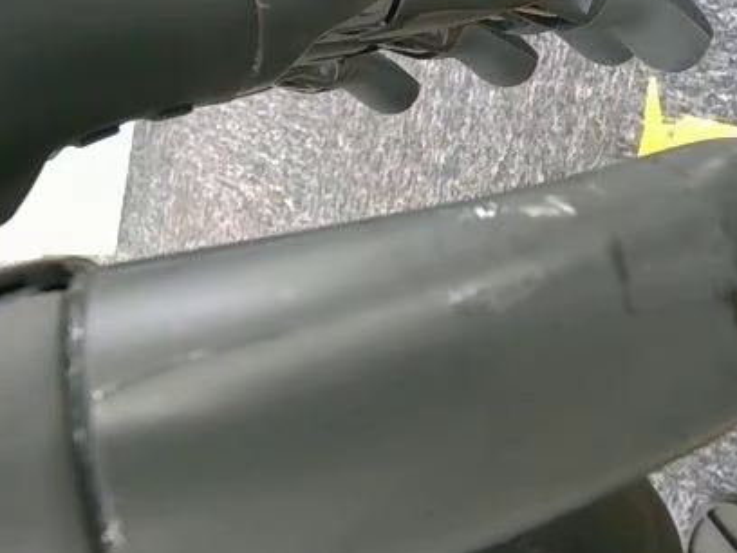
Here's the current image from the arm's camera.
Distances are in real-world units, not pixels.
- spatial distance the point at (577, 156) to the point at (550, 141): 49mm.
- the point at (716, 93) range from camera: 752mm.
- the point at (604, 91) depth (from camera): 893mm.
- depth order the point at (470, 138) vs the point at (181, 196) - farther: The point at (181, 196).
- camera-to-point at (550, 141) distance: 966mm.
